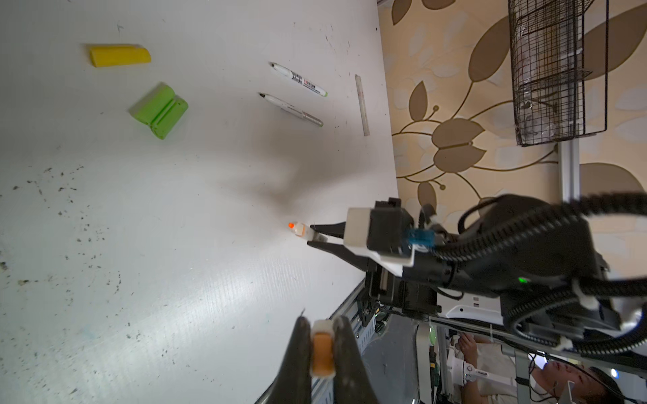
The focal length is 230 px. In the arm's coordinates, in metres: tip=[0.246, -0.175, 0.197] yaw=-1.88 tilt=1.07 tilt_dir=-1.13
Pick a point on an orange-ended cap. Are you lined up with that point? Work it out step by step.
Orange-ended cap: at (322, 340)
Going straight down, the gripper lands at: (153, 285)
Offset right in the picture ≈ -0.011 m (as if seen from straight overhead; perspective puts the point's pixel right of the landing spot)
Offset up in the picture ≈ 0.003 m
Picture right, in the arm's axes = (cos(yaw), sin(yaw)) = (cos(-1.88), sin(-1.88)) = (-0.304, -0.953)
Picture up, in the arm's axes = (-sin(yaw), cos(yaw)) = (0.953, -0.304)
Move = offset right · picture right + offset up · picture up = -0.011 · (-0.304, -0.953) + 0.003 · (0.953, -0.304) = (0.006, 0.010) m
New position = tip + move = (0.246, -0.175) + (0.006, 0.010) = (0.252, -0.165) m
Distance to move = √(0.006² + 0.010²) = 0.012 m
Lined up (within 0.02 m)? 0.012 < 0.02, so yes
